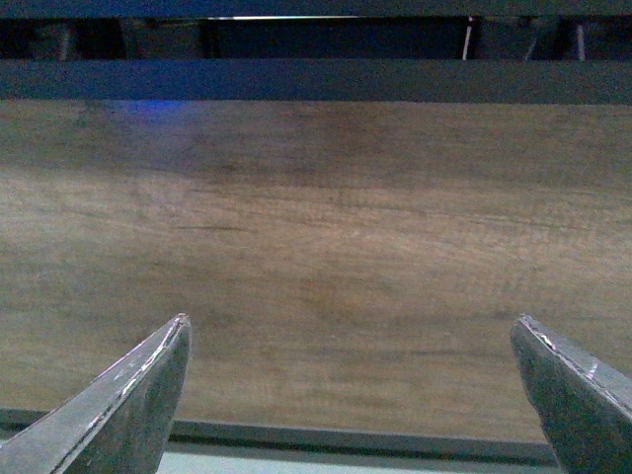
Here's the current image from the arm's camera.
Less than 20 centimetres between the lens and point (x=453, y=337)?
no
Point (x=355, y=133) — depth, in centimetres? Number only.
32.8
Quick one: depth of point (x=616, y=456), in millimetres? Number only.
70
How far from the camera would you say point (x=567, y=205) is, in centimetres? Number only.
34.2
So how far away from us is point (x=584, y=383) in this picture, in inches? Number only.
3.0
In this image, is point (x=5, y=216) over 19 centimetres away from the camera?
yes
